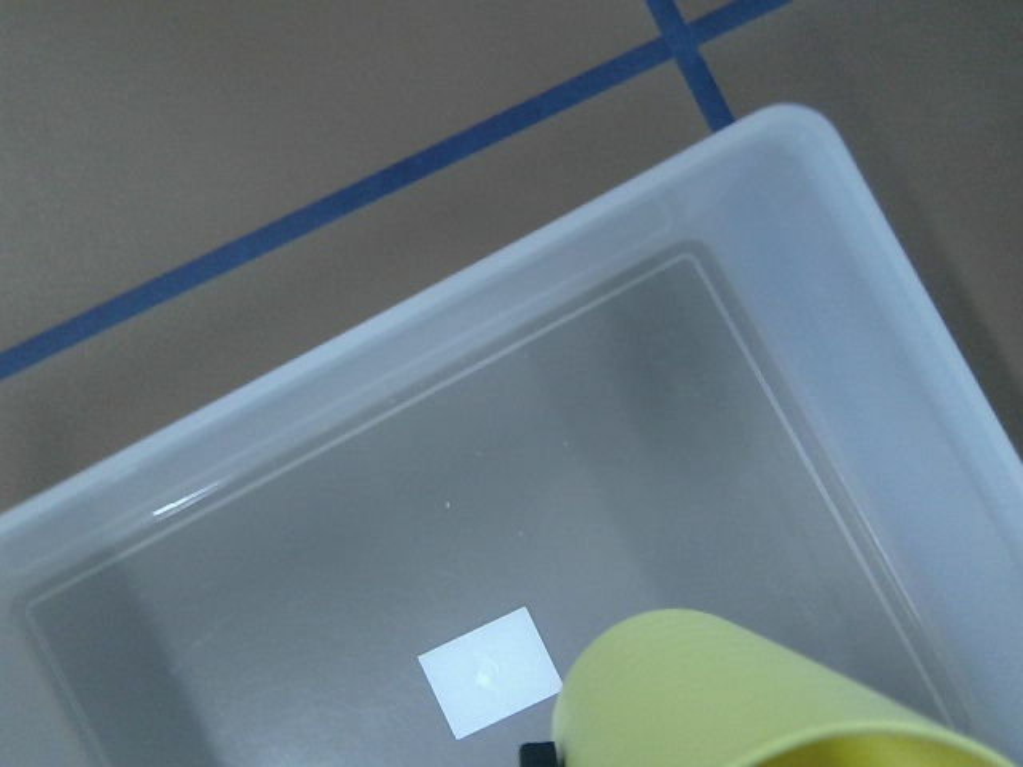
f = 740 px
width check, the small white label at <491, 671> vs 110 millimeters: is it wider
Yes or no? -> No
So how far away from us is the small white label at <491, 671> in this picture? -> Depth: 280 millimeters.
